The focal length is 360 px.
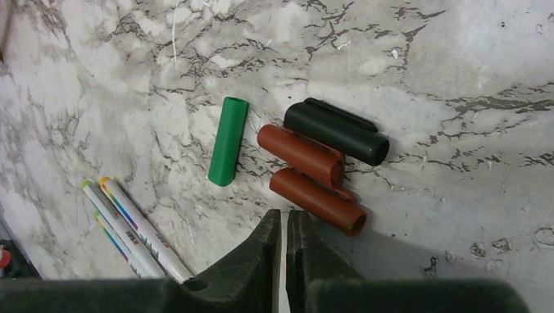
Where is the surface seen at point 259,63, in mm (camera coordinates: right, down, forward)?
(-8, -42, 164)

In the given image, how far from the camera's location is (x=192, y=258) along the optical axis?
8.38 inches

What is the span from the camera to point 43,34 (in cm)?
36.7

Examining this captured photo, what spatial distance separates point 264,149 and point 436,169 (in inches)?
3.11

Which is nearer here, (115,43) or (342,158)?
(342,158)

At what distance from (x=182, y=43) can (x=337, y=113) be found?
11.5 cm

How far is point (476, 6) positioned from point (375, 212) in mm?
73

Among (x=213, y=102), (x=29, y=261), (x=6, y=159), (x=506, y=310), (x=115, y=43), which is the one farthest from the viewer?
(x=6, y=159)

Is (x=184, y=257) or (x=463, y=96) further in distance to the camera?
(x=184, y=257)

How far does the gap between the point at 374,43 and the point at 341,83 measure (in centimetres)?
1.9

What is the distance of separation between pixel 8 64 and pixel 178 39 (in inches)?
14.91

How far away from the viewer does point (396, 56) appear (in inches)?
4.70

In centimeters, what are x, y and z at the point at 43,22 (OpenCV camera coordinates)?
(-22.5, -12.9, 36.4)

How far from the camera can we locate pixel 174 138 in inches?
8.58

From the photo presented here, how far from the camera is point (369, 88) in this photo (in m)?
0.127

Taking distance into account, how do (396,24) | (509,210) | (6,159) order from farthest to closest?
(6,159) → (396,24) → (509,210)

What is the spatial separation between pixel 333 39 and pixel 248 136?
0.061m

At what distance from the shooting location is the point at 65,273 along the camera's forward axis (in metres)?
0.381

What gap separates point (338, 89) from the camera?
136 millimetres

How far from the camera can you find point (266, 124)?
0.506ft

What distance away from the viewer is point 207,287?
0.072 meters

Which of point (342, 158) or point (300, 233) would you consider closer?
point (300, 233)

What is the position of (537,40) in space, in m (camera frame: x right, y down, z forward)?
(0.070, -0.031, 0.091)
